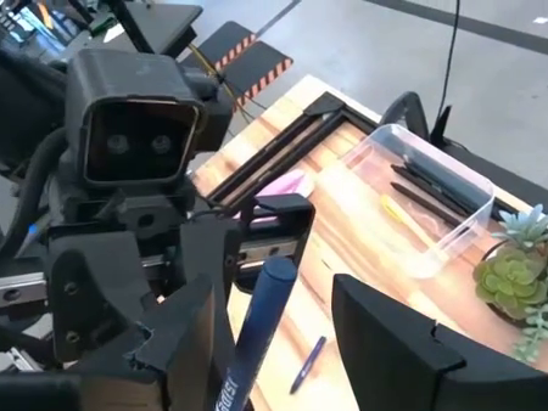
1. Checking: how far is the potted succulent @ 544,277 from my camera right now?
38.8 centimetres.
2. Please say if the potted succulent @ 544,277 is on the left or right of the tool.
Right.
3. Where is the blue pen @ 277,277 relative to my fingertips, in my own frame?
0.1 centimetres left, then 0.7 centimetres up, then 0.7 centimetres back.
